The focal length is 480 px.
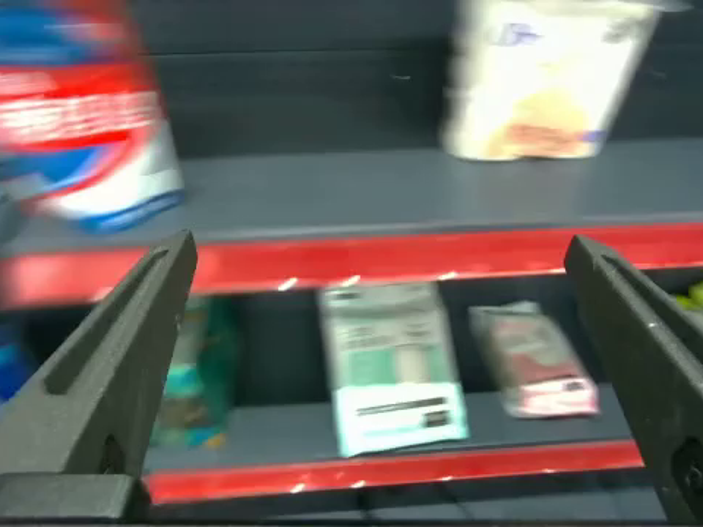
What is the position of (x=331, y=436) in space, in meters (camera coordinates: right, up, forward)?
(-0.029, -0.254, 0.705)

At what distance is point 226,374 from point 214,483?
0.153 meters

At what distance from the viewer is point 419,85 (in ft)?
2.076

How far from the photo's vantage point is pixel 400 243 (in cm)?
40.3

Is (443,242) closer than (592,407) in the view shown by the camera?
Yes

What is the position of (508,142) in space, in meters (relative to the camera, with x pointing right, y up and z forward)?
(0.155, 0.119, 0.479)

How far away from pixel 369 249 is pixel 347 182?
91mm

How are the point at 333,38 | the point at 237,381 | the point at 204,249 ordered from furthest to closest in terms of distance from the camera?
the point at 237,381 > the point at 333,38 > the point at 204,249

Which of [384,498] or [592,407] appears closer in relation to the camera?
[592,407]

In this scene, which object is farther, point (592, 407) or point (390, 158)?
point (592, 407)

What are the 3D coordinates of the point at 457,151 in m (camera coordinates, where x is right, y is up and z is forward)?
(0.107, 0.113, 0.491)

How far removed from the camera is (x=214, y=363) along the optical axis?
658mm

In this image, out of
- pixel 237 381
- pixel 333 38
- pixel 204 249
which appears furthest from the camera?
pixel 237 381

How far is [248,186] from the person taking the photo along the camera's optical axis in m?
0.459

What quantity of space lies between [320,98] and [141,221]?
0.978 feet

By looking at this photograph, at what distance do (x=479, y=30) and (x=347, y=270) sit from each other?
230mm

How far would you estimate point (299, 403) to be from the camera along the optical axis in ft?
2.457

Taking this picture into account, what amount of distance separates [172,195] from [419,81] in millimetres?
364

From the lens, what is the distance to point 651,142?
0.505 meters

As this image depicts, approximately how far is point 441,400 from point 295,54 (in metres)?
0.500

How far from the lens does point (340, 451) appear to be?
68.5 cm

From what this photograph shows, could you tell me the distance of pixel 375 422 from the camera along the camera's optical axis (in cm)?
66.6

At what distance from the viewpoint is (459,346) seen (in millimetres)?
811
